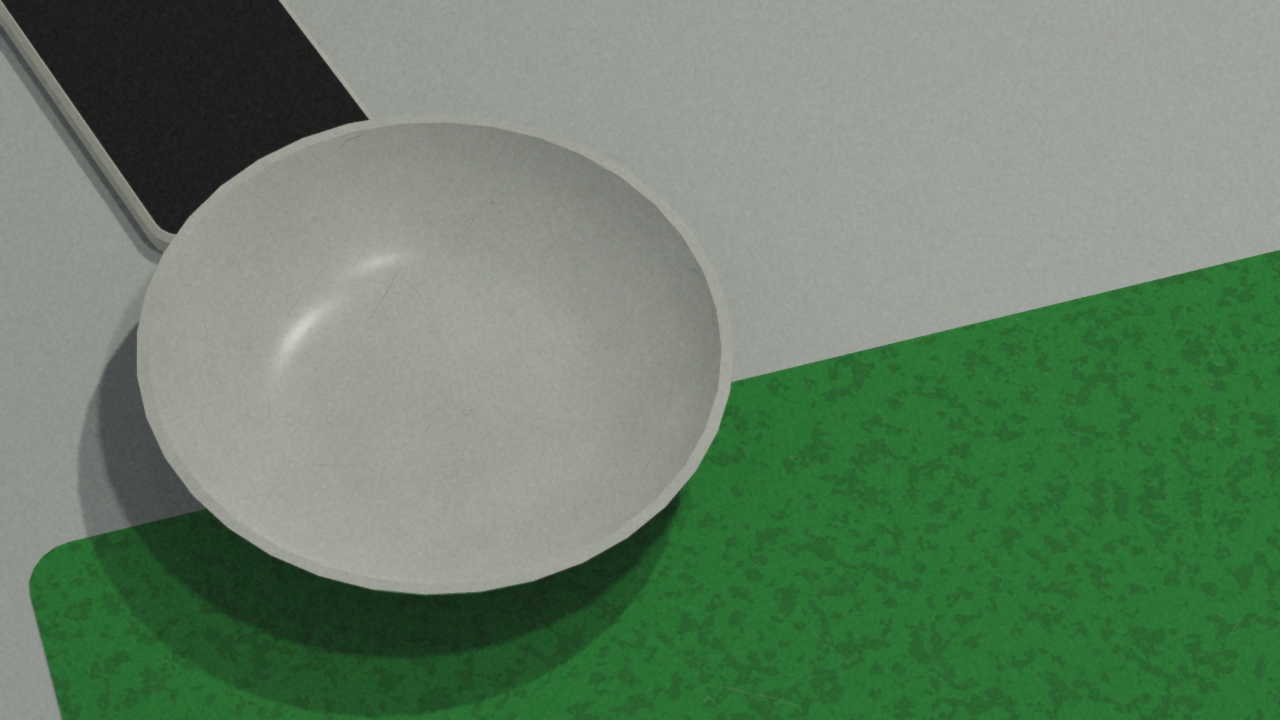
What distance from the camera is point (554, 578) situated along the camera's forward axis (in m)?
0.824

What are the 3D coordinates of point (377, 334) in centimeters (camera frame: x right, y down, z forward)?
(-6.8, -0.7, 86.1)

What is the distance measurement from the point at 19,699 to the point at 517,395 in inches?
5.84

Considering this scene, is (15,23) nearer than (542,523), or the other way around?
(542,523)

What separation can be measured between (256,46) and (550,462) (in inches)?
6.18

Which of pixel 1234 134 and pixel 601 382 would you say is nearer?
pixel 601 382

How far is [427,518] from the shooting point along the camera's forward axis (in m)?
0.828

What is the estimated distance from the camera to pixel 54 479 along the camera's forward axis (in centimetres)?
83.5

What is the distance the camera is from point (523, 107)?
3.000 ft

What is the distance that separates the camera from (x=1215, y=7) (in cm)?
94.9

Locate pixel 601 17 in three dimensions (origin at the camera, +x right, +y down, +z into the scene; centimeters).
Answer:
(-1.1, -9.7, 93.5)

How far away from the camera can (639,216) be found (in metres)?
0.859

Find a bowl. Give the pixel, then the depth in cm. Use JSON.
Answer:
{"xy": [434, 354], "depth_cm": 85.8}

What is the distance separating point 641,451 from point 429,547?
59 millimetres

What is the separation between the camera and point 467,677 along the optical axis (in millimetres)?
806

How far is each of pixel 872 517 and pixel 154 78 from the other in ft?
0.763

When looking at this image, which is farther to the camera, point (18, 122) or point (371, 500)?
point (18, 122)

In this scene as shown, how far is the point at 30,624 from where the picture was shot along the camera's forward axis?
81.0 cm
